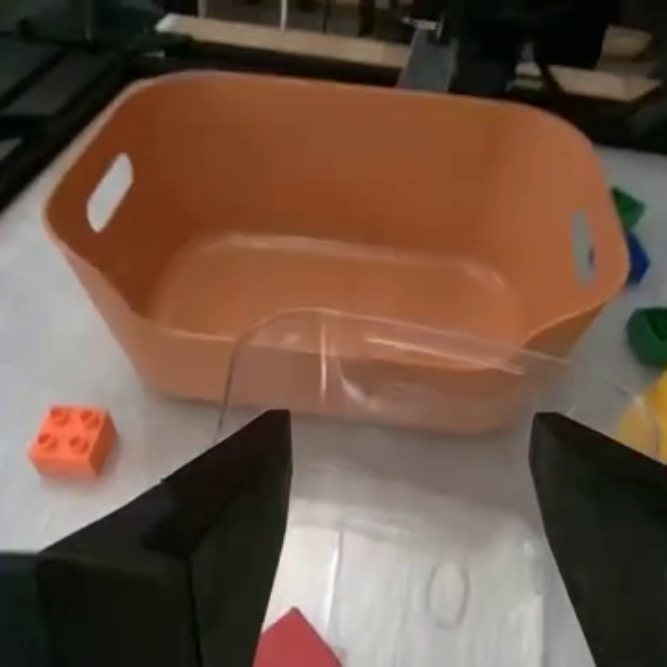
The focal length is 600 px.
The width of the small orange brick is 40 millimetres.
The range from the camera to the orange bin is 439 millimetres.
